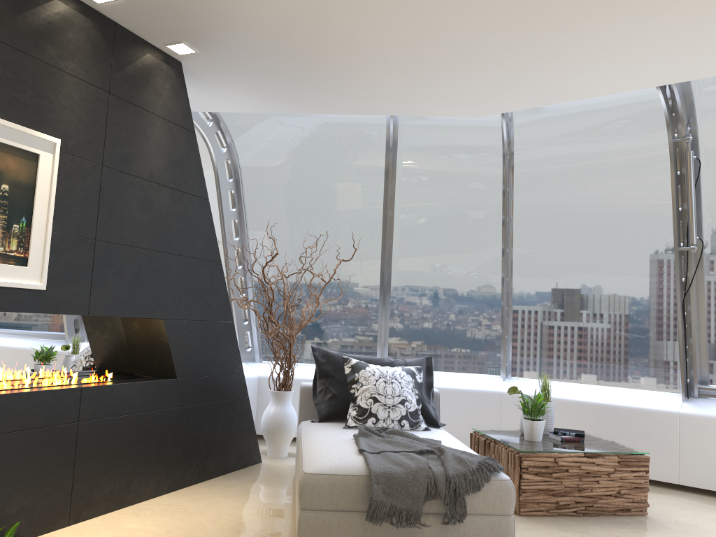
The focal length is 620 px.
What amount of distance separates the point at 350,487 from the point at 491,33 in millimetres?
2640

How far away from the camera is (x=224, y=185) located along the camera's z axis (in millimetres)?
6165

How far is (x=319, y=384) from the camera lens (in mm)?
4855

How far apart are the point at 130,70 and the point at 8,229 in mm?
1296

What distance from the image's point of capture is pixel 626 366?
18.9 ft

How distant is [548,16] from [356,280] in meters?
3.60

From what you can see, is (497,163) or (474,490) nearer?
(474,490)

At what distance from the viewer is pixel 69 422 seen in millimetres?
3412

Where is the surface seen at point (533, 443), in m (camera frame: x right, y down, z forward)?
(1.24, 1.24, 4.39)

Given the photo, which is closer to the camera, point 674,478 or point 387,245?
point 674,478

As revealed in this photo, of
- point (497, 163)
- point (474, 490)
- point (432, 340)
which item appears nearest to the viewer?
point (474, 490)

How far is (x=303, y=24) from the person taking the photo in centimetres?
359

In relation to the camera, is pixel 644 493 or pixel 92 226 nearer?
pixel 92 226

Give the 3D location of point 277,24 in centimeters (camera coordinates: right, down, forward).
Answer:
(-46, -142, 360)

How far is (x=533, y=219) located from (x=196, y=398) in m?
3.56

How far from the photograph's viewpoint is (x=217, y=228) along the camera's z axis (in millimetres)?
6115

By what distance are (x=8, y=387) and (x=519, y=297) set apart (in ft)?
15.1

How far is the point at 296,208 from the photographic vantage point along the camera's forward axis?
20.8 feet

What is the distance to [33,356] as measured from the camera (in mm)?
3627

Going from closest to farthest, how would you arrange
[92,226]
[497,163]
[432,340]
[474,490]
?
[474,490] → [92,226] → [497,163] → [432,340]

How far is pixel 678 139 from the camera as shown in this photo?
490 centimetres

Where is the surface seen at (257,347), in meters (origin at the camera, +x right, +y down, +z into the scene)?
(-1.08, 0.85, 6.67)

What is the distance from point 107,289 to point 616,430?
13.9 feet
